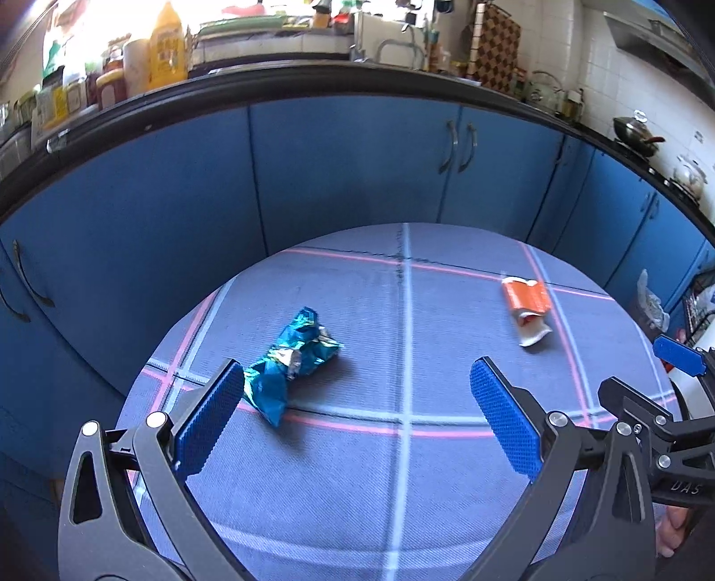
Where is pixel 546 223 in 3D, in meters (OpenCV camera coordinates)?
(0.954, -0.322, 1.121)

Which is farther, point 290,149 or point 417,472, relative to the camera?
point 290,149

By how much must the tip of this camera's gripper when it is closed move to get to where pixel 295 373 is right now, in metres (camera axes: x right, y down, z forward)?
(-0.037, 0.018, 0.031)

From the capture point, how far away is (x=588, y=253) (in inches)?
41.52

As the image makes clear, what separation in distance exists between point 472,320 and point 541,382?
3.29 inches

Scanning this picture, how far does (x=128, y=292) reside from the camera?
27.2cm

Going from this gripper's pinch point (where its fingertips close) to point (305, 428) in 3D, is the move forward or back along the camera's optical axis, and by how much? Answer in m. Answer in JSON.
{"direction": "forward", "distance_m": 0.022}

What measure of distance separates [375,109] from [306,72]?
4.46 inches

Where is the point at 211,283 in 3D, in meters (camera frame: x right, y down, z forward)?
(-0.205, -0.006, 0.353)

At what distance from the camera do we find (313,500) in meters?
0.120

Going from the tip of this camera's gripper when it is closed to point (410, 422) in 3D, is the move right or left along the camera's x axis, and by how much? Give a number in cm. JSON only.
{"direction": "right", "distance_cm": 3.5}

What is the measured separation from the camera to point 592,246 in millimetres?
1022

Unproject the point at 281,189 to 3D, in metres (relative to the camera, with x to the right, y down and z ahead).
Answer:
(-0.096, -0.127, 0.332)

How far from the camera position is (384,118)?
1.115 feet

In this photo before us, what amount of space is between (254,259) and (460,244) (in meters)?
0.276

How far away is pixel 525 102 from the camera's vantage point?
1.037 m

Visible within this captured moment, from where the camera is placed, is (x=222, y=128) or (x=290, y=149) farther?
(x=290, y=149)

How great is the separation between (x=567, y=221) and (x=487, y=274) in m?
1.335

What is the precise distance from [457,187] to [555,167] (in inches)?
27.14

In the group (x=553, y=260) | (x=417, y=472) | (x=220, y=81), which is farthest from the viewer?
(x=553, y=260)

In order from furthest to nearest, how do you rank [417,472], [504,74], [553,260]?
[504,74] > [553,260] > [417,472]

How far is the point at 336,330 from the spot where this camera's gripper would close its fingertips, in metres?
0.078

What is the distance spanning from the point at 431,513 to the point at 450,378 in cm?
9.7

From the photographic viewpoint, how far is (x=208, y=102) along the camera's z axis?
208 mm

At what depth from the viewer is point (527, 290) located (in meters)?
0.208

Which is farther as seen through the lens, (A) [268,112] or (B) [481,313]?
(A) [268,112]

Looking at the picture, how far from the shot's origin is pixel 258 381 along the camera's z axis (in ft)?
0.484
